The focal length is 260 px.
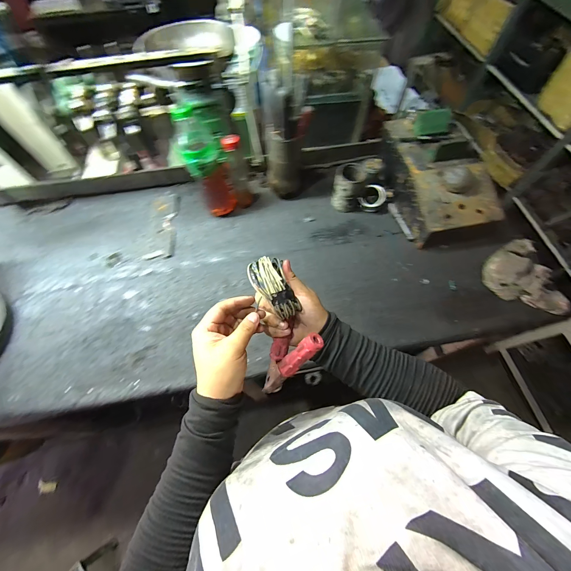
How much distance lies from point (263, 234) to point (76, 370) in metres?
0.525

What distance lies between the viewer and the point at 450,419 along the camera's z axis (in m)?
0.287

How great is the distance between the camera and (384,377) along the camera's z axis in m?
0.343

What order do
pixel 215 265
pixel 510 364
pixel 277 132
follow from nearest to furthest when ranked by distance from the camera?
pixel 277 132
pixel 215 265
pixel 510 364

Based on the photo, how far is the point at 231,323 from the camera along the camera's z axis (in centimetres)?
32.8

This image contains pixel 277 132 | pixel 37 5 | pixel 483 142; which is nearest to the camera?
pixel 277 132

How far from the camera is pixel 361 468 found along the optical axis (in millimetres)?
218

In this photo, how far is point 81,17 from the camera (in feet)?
5.819

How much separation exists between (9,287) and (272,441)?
0.760 meters

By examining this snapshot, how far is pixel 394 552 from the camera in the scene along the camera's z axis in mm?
165

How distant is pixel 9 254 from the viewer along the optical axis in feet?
2.275

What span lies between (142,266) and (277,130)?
467 millimetres

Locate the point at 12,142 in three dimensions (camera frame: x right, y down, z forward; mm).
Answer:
(-1063, -556, 1010)

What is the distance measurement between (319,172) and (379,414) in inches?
26.78

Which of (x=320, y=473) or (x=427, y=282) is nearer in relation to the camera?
(x=320, y=473)

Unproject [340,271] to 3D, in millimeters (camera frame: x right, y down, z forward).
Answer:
(133, -34, 625)

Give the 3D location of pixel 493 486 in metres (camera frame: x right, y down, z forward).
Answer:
(0.147, 0.142, 0.184)

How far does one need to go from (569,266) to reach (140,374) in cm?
159.4

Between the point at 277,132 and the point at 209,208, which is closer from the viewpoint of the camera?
the point at 277,132

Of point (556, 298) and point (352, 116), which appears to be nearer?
point (556, 298)

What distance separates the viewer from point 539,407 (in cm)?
111.9

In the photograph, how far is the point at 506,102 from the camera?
1267 millimetres

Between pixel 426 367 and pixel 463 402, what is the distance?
55mm
